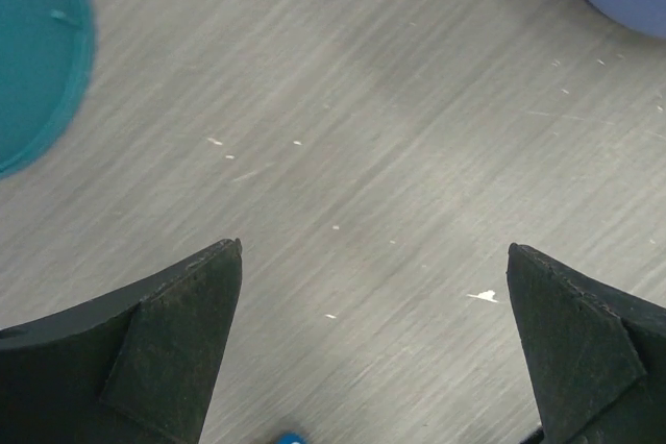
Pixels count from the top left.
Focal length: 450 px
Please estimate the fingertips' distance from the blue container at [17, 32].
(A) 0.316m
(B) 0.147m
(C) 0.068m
(A)
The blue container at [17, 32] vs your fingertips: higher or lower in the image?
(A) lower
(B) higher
(B)
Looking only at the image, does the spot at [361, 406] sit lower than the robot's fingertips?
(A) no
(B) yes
(B)
